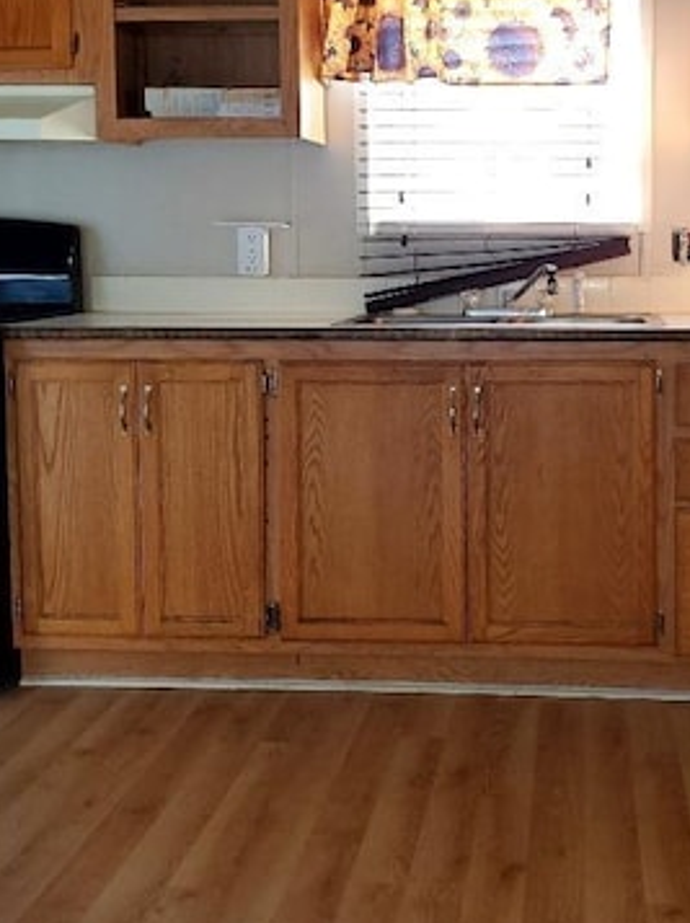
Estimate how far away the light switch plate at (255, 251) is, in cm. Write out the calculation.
Opposite edges: (253, 225), (253, 277)
Physical size ≈ 15.8 cm
Apparent size = 277 - 225 = 52 px
Focal length ≈ 1110 px
Distance = focal length · physical size / apparent size = 1110 · 15.8 / 52 = 337.3 cm
